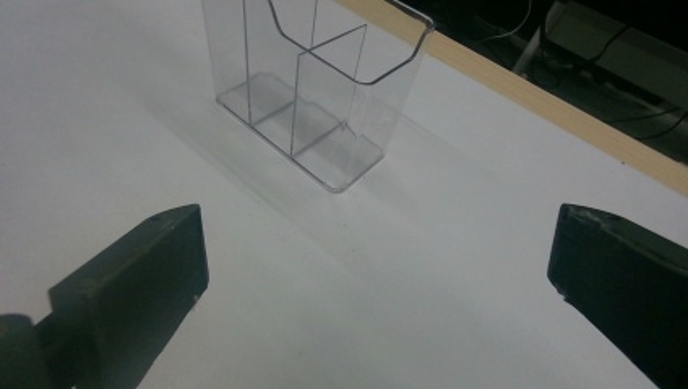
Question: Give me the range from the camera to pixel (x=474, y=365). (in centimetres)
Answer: About 17.9 centimetres.

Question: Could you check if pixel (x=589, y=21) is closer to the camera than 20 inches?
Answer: Nope.

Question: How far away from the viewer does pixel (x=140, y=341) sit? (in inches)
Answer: About 2.5 inches.

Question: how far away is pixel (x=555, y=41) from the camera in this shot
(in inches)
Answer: About 48.6 inches.

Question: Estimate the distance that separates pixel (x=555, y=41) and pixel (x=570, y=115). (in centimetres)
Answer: About 109.5 centimetres.

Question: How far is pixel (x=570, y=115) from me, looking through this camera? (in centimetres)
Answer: About 37.6 centimetres.

